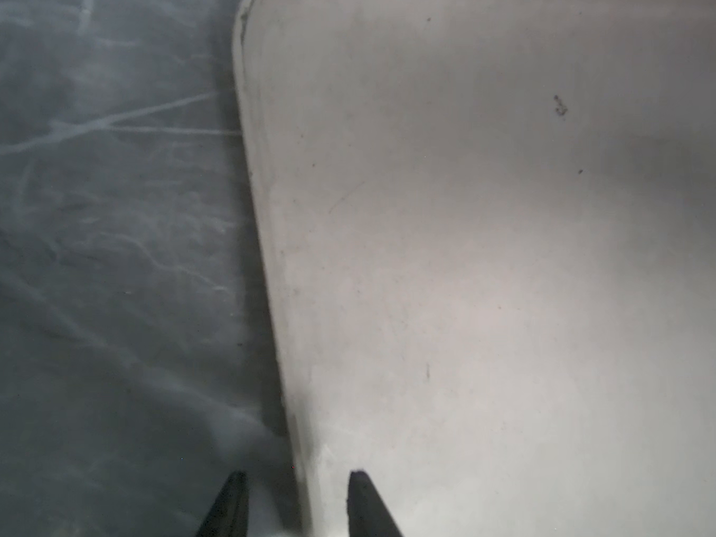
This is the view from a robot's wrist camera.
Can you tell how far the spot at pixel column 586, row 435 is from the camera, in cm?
14.9 centimeters.
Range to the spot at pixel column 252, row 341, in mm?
103 millimeters.
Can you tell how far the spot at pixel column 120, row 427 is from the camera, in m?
0.086 meters.
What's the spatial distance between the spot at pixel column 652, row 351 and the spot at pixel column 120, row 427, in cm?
19.9 centimeters.
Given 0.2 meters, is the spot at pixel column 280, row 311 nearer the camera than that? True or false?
True.
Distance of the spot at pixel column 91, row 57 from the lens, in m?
0.089 meters.
